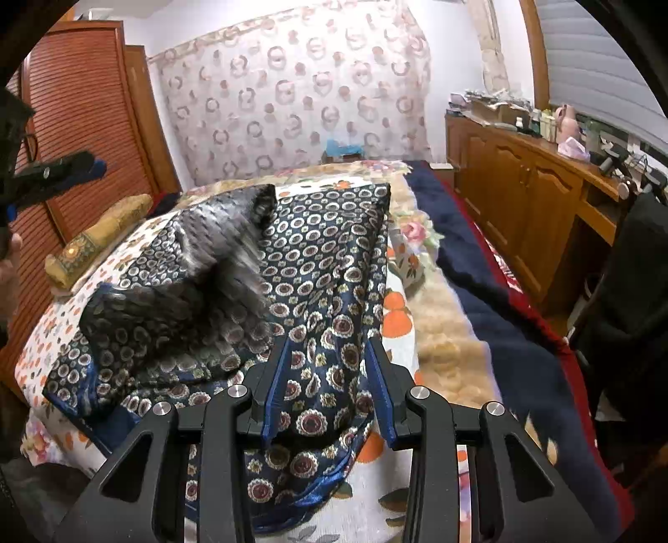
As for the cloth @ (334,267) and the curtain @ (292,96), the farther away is the curtain.
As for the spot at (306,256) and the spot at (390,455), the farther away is the spot at (306,256).
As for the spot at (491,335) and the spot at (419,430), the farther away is the spot at (491,335).
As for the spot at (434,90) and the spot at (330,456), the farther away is the spot at (434,90).
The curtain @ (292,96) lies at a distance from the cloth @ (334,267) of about 2.075 m.
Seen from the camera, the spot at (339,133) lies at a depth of 1.875 m.
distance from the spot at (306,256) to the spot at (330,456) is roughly 0.174 m
